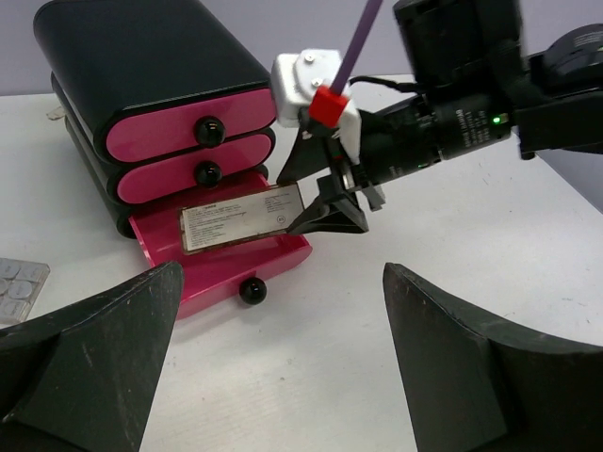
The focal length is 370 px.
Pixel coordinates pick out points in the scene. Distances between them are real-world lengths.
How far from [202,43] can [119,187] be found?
174mm

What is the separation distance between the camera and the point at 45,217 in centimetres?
43.1

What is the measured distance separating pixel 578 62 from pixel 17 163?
58.0 centimetres

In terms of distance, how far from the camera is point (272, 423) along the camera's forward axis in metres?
0.351

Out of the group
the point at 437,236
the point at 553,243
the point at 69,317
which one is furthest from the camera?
the point at 553,243

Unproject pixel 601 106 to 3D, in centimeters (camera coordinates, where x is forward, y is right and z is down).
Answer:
(20.9, 17.6, -7.0)

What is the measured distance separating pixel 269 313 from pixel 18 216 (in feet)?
1.025

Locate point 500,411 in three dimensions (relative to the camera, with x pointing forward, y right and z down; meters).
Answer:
(0.064, 0.036, 0.032)

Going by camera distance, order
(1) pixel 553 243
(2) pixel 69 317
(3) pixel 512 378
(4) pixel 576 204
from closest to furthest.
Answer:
(3) pixel 512 378 < (2) pixel 69 317 < (1) pixel 553 243 < (4) pixel 576 204

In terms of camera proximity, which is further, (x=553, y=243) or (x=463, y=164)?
(x=463, y=164)

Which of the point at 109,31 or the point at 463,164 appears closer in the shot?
the point at 109,31

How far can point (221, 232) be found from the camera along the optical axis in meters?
0.361

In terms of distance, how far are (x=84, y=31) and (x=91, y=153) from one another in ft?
0.383

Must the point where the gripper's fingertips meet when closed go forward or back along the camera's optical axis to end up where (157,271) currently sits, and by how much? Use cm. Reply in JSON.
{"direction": "back", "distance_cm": 1.8}

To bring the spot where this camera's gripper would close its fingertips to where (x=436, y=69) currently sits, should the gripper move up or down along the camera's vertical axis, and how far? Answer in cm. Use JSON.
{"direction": "up", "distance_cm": 12.4}

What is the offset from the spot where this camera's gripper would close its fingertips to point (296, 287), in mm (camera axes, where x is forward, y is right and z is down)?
(296, 8, 53)

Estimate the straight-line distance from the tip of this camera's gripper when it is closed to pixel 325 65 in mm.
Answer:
146

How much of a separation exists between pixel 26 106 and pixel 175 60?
32.3 centimetres

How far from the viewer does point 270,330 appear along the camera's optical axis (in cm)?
40.7

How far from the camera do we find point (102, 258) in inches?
16.33

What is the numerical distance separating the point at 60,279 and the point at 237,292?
189 millimetres

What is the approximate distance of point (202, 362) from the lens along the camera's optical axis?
1.219 ft

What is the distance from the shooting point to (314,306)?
436 mm

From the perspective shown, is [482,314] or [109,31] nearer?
[482,314]

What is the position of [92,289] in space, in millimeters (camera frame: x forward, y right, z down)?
(391, -215, 64)

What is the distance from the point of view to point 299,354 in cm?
39.7

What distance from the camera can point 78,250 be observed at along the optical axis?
415 millimetres
